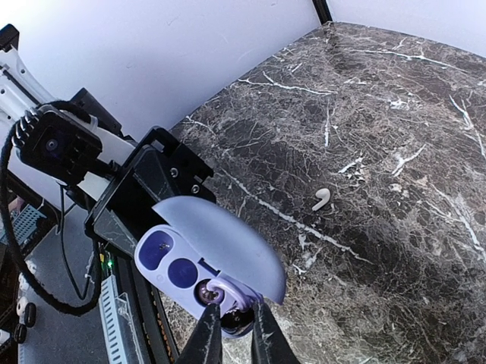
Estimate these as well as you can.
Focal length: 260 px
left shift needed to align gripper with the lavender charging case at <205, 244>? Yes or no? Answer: Yes.
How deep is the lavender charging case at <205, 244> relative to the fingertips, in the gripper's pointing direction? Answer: Around 0.8 cm.
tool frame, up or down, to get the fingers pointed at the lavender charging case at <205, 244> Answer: Up.
